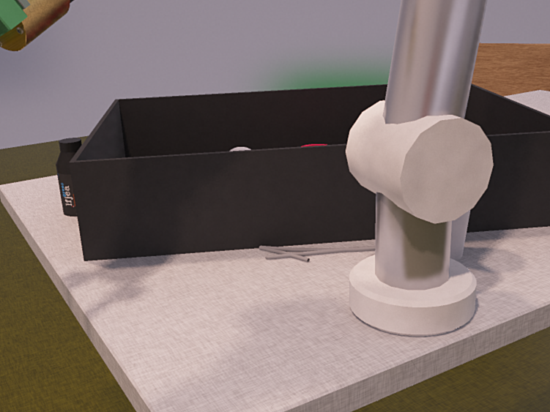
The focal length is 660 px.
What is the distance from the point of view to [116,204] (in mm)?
754

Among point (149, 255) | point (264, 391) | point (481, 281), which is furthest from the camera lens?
point (149, 255)

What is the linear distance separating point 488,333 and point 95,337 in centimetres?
36.8

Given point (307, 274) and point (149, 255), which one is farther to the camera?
point (149, 255)

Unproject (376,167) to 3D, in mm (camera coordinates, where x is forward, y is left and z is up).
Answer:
(565, -87, 33)

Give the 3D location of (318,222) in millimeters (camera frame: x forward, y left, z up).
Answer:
(785, -51, -19)

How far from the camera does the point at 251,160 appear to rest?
75.2 cm

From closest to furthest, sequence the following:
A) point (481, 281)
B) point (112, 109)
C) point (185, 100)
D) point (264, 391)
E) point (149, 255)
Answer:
1. point (264, 391)
2. point (481, 281)
3. point (149, 255)
4. point (112, 109)
5. point (185, 100)

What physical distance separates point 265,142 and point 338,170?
402mm

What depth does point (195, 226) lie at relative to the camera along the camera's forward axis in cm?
77.2

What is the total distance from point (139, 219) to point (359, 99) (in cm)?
52.6

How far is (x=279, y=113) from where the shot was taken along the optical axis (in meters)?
1.137

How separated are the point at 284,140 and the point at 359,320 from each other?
58.4 cm

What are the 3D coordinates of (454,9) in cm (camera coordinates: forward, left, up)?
(52.0, -14.1, 15.5)

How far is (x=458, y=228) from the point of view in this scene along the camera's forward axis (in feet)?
2.348

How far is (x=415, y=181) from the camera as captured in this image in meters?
0.537

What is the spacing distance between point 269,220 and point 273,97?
0.404 metres

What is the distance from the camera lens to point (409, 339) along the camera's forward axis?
0.581 metres

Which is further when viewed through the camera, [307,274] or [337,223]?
[337,223]

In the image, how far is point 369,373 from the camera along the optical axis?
535mm

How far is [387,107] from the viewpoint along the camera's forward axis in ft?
1.873

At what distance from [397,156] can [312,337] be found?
18.0cm

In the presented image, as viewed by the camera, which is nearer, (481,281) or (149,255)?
(481,281)
